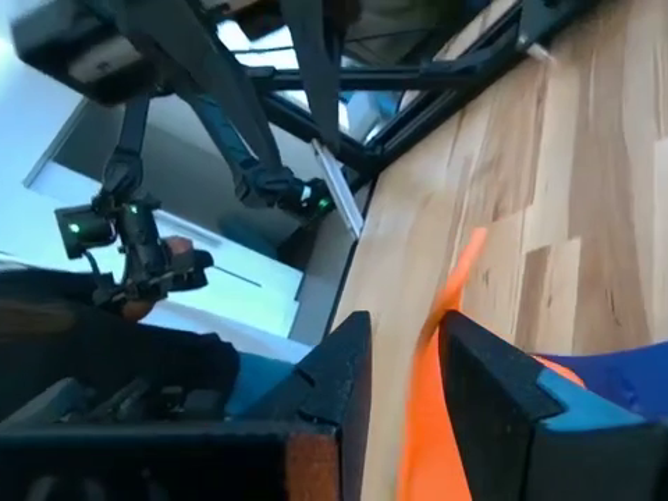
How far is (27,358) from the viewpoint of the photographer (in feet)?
2.353

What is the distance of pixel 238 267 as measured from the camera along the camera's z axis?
3.572m

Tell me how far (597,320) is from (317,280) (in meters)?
3.191

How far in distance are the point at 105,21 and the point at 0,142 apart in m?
3.505

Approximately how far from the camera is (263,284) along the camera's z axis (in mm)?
3591

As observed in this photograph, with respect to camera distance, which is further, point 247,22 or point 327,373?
point 247,22

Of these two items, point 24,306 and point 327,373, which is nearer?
point 327,373

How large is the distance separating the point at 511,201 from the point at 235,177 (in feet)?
1.914

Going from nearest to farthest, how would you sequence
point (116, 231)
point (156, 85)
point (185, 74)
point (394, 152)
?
1. point (185, 74)
2. point (156, 85)
3. point (394, 152)
4. point (116, 231)

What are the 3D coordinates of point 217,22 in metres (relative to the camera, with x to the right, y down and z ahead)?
(-0.051, -0.101, 0.204)

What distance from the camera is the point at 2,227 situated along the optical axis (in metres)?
2.853

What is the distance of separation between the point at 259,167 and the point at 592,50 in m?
0.603

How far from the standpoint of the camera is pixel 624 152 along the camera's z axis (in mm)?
262

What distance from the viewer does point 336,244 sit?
3.383m

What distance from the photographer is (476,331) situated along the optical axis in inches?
3.53

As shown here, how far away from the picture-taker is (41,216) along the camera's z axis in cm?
298.5

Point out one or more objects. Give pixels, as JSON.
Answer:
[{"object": "orange handle", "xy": [434, 347]}]

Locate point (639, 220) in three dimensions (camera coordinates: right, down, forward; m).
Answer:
(0.165, -0.016, 0.232)
